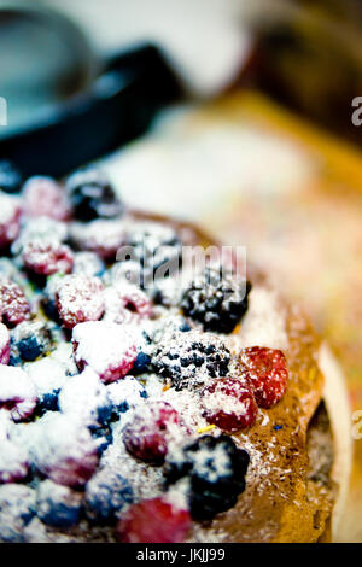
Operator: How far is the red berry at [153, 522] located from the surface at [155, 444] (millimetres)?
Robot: 20 mm
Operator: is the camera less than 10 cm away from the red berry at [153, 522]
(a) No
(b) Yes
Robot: a
